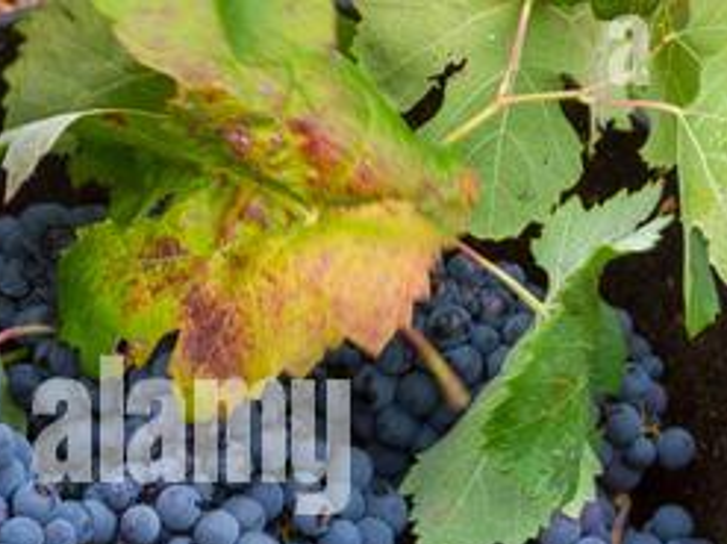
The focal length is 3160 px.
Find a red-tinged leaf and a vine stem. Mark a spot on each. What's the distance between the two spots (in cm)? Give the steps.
Red-tinged leaf: pixel (248, 283), depth ≈ 94.5 cm
Vine stem: pixel (507, 280), depth ≈ 100.4 cm
Difference in the image plane ≈ 8.4 cm
Depth difference = 100.4 - 94.5 = 5.9 cm
Straight-line distance = √(difference in the image plane² + depth difference²) = √(8.4² + 5.9²) = 10.3 cm
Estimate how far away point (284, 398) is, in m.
1.004
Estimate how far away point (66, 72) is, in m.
1.023
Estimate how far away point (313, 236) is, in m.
0.941
